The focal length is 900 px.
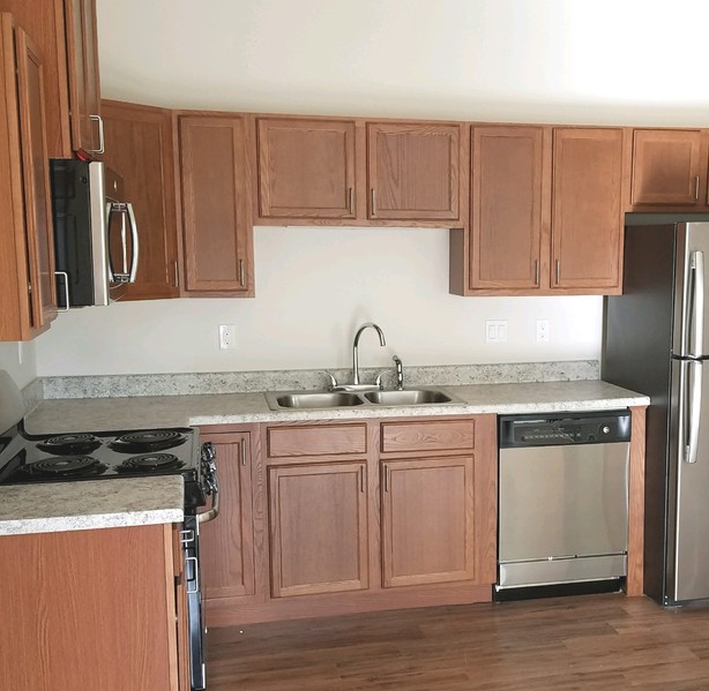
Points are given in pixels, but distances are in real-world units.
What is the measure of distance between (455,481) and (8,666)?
2.07 m

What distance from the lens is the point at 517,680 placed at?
10.5 feet

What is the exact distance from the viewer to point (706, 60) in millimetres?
4443

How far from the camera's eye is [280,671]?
331cm

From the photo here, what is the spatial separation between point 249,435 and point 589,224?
1.81 m

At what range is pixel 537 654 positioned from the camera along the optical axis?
340 centimetres

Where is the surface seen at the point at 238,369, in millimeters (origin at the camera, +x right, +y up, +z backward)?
(-534, -114, -4168)

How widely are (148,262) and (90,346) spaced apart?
641 millimetres

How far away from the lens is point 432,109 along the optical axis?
4.22 meters

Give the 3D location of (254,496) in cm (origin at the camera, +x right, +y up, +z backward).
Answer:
(-41, -62, -368)

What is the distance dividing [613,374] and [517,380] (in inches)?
18.2

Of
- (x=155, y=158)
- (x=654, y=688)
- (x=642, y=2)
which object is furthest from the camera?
(x=642, y=2)

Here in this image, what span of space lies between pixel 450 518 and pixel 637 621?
0.90 meters

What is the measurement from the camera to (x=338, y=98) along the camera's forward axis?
13.6 ft

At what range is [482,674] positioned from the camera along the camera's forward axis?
10.6 feet

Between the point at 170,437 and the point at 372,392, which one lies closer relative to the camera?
the point at 170,437

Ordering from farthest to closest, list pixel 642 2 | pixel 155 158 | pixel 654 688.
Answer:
pixel 642 2 > pixel 155 158 > pixel 654 688

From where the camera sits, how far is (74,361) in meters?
4.04

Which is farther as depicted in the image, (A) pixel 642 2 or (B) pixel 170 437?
(A) pixel 642 2

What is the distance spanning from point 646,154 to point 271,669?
2.77 m

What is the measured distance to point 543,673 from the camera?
3.24 m

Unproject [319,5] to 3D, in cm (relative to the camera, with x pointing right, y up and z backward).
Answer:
(-15, 151, -409)

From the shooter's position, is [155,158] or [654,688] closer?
[654,688]
